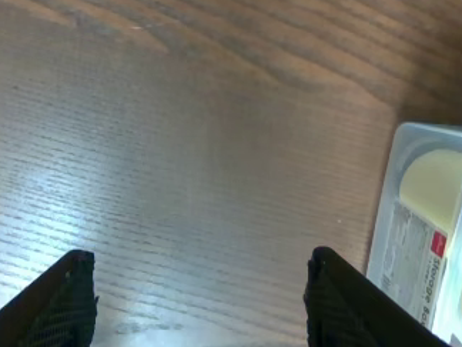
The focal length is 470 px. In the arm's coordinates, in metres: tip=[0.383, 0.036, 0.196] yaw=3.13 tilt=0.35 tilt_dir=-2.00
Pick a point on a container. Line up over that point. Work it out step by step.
Container: at (419, 263)
Going straight down, the gripper lands at: (142, 115)
Offset right in the picture ≈ 0.154 m
Offset up in the picture ≈ -0.076 m
Picture right, in the arm's axes = (cos(yaw), sin(yaw)) = (cos(3.13), sin(3.13)) = (-1.000, 0.012)
Picture up, in the arm's axes = (-sin(yaw), cos(yaw)) = (-0.012, -1.000)
Move = offset right × picture right + offset up × picture up = 0.154 × (-1.000, 0.012) + (-0.076) × (-0.012, -1.000) = (-0.153, 0.078) m
Target = tip + move = (0.383, 0.036) + (-0.153, 0.078) = (0.230, 0.114) m
Distance to move = √((-0.153)² + 0.078²) = 0.172 m
Lined up to begin with (within 0.02 m)? 0.172 ≥ 0.02, so no
